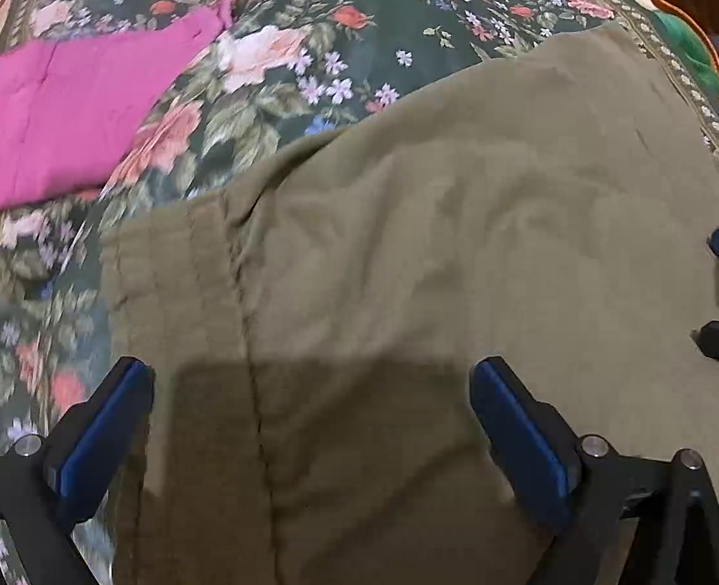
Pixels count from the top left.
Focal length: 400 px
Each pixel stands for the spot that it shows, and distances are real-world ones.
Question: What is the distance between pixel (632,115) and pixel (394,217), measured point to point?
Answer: 20.6 centimetres.

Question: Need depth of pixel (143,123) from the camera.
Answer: 19.0 centimetres.

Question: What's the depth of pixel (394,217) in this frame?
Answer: 13.2 centimetres.

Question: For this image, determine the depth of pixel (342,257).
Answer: 12.5 centimetres.

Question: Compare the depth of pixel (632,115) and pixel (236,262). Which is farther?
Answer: Pixel (632,115).

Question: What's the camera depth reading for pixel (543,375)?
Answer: 12.5 centimetres.

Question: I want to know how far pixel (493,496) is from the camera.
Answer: 10.6 centimetres.

